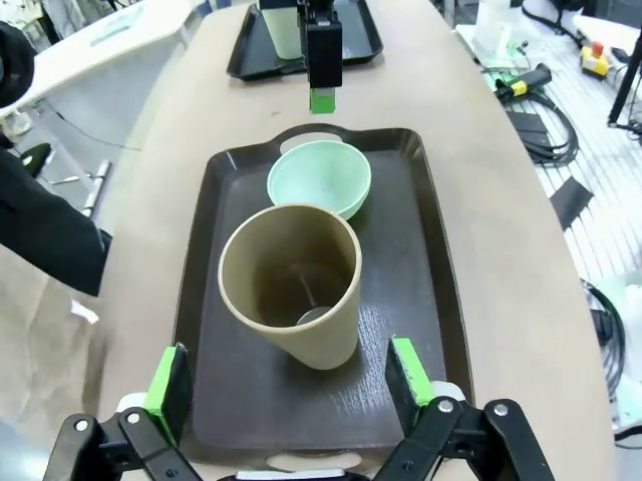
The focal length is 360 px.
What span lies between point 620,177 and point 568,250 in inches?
16.06

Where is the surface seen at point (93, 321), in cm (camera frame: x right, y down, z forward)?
(-28.9, 9.6, 41.1)

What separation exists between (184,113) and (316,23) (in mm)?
430

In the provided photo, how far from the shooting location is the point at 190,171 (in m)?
0.517

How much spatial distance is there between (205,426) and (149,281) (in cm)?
19.8

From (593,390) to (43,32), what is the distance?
5.435 m

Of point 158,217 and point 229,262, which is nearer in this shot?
point 229,262

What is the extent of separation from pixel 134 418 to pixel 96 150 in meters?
2.570

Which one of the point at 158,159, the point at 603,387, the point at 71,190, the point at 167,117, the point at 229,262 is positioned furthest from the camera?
the point at 71,190

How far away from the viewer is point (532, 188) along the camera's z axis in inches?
15.93

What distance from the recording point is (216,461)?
0.977ft

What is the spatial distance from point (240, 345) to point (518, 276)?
1.006 feet

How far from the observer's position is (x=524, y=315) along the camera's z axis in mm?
330

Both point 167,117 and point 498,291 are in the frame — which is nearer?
point 498,291

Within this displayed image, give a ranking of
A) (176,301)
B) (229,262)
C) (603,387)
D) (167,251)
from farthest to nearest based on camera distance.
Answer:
(167,251) > (176,301) > (603,387) > (229,262)

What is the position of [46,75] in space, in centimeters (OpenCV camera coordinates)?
(-107.5, -69.6, 106.0)

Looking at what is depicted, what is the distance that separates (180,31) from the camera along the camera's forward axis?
3.112 ft

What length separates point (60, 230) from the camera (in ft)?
1.375

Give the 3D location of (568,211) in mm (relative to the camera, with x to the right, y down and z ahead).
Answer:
(438, -63, 518)

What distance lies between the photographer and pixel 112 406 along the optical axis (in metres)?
0.348

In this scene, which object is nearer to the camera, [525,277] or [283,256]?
[283,256]

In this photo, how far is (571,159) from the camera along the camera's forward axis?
22.85 inches

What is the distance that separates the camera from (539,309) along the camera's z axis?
0.330 m
